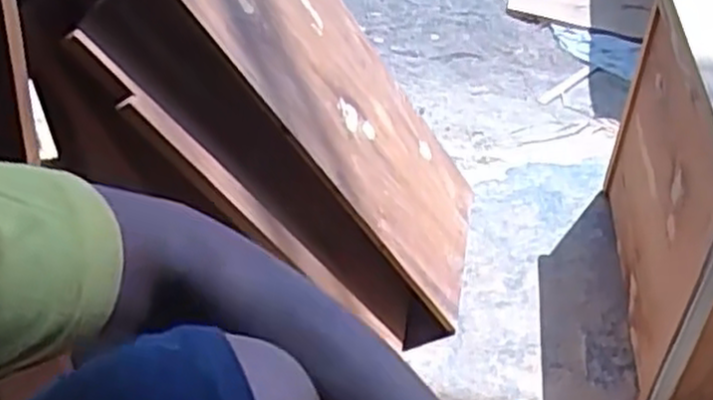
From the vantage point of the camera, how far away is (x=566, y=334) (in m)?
0.913

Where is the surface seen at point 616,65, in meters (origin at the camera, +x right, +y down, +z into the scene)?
(0.554, -0.287, 1.550)

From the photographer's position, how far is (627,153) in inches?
38.93

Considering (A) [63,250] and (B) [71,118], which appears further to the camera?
(B) [71,118]

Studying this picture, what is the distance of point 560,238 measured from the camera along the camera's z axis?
1.037m

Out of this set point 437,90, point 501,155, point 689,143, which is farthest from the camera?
point 437,90

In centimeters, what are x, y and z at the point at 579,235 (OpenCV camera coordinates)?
(31.3, 5.1, 104.8)

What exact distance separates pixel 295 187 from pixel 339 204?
4.9cm

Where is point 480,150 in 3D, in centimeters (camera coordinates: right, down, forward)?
(21.1, -8.3, 128.2)

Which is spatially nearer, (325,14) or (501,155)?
(325,14)

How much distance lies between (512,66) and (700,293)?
3.020ft

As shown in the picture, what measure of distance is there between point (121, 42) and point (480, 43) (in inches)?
37.52

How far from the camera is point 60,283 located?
1.161ft

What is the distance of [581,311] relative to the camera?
94.2 centimetres

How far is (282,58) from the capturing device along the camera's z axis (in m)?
0.807

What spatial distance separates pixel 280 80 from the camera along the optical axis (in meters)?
0.792

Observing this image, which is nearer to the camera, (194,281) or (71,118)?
(194,281)

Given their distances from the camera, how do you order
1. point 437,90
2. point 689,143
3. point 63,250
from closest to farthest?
point 63,250 < point 689,143 < point 437,90

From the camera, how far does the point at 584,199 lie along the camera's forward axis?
108.5cm

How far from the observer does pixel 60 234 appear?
1.192ft

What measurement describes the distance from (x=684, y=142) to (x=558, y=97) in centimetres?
68.4

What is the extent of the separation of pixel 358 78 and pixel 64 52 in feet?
1.043

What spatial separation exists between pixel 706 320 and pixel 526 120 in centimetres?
68.9
